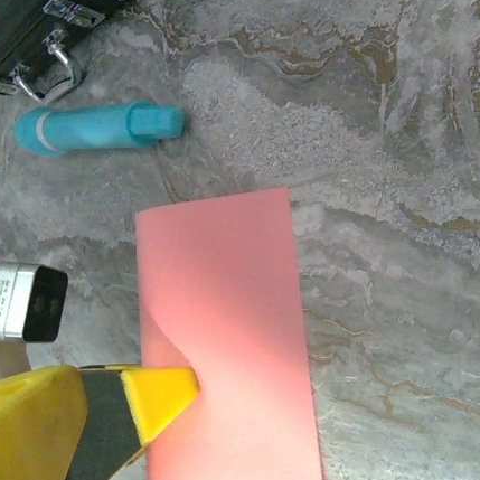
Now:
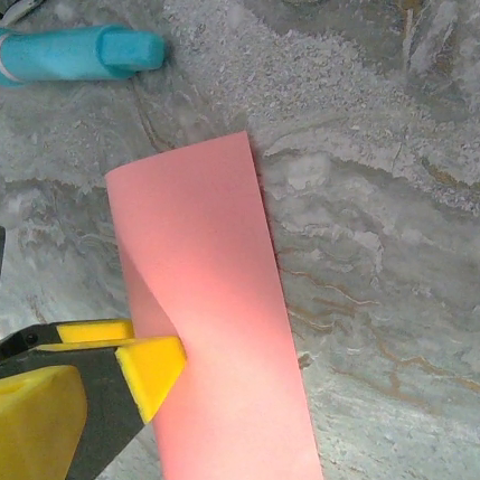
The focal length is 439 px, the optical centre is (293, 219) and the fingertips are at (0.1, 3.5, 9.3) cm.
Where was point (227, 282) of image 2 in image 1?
[239, 321]
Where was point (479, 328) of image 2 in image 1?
[456, 349]
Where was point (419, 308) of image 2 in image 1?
[404, 335]
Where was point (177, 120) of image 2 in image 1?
[194, 179]
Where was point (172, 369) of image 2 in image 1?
[181, 398]
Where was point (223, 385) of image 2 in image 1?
[236, 419]
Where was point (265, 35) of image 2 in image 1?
[268, 106]
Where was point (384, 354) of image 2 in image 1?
[377, 379]
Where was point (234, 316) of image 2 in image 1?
[245, 352]
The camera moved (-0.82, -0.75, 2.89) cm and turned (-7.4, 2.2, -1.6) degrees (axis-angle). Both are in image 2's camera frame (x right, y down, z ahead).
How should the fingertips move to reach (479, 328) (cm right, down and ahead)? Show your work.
Same point in image 1: (456, 349)
Lens distortion: small
With the camera's turn undone = (456, 349) rotated by (7.4, -2.2, 1.6) degrees = (430, 292)
Shift in x = 430 - 479 = -49 px
Pixels from centre = 430 - 293 = 137 px
Depth = (focal length * move right - pixels from centre * move ahead) / shift = (439 * (-0.82) - 137 * 2.89) / (-49) = (-359.98 - 395.93) / (-49) = -755.91 / (-49) = 15.4 cm
Right of the camera = (x - centre x) * depth / focal length = (479 - 293) * 15.4 / 439 = 6.5 cm
Down from the camera = (y - centre y) * depth / focal length = (328 - 219) * 15.4 / 439 = 3.8 cm
Offset = (right, down, depth) - fingertips = (6.5, 3.8, 15.4) - (0.1, 3.5, 9.3) = (6.4, 0.3, 6.1) cm
Would closing now pinch that exact spot? no
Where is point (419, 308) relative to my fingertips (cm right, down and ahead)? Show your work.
Same point in image 1: (404, 335)
Lens distortion: small
With the camera's turn undone = (404, 335) rotated by (7.4, -2.2, 1.6) degrees = (381, 278)
Shift in x = 381 - 419 = -38 px
Pixels from centre = 381 - 293 = 88 px
Depth = (focal length * move right - pixels from centre * move ahead) / shift = (439 * (-0.82) - 88 * 2.89) / (-38) = (-359.98 - 254.32) / (-38) = -614.3 / (-38) = 16.2 cm
Right of the camera = (x - centre x) * depth / focal length = (419 - 293) * 16.2 / 439 = 4.6 cm
Down from the camera = (y - centre y) * depth / focal length = (308 - 219) * 16.2 / 439 = 3.3 cm
Offset = (right, down, depth) - fingertips = (4.6, 3.3, 16.2) - (0.1, 3.5, 9.3) = (4.5, -0.2, 6.9) cm
Would closing now pinch that exact spot? no
